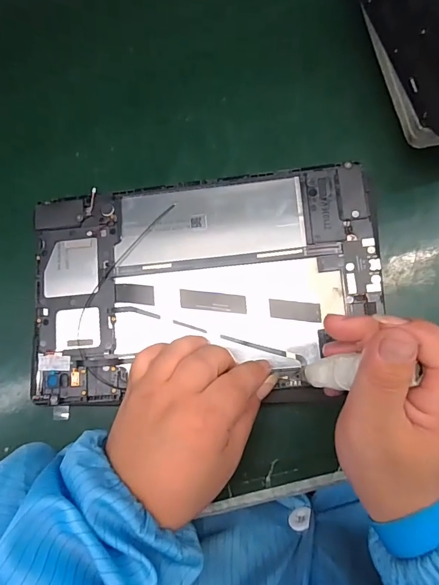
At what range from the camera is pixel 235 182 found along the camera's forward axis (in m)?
0.29

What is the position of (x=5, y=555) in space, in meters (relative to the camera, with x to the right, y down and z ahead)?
(-0.092, 0.113, 0.173)

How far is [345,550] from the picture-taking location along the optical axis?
0.28 m

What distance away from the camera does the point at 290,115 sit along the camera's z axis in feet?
1.04

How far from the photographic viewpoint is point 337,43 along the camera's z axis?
31.1cm

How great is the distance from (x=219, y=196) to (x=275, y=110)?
0.09m

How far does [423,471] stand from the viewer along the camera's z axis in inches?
7.26

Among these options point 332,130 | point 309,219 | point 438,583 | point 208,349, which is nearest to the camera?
point 438,583

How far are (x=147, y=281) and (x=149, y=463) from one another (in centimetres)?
12.4

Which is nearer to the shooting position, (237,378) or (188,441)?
(188,441)

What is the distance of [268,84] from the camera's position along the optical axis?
32.3cm

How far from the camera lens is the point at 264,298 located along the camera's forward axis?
0.28m

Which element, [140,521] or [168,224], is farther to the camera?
[168,224]

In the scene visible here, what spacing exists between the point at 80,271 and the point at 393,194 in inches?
9.40

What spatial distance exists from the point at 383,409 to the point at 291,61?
0.27 m

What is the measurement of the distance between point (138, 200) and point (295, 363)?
0.16m

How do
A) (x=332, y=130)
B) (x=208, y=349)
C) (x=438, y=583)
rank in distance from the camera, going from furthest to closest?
(x=332, y=130), (x=208, y=349), (x=438, y=583)

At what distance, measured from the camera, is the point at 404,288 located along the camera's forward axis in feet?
0.95

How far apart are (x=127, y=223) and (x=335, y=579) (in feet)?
0.89

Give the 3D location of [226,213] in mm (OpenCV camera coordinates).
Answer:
(5, -57, 288)

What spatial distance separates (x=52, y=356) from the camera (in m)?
0.29

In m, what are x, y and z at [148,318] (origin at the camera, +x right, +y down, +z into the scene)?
(-0.050, 0.018, 0.283)

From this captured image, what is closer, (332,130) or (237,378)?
(237,378)
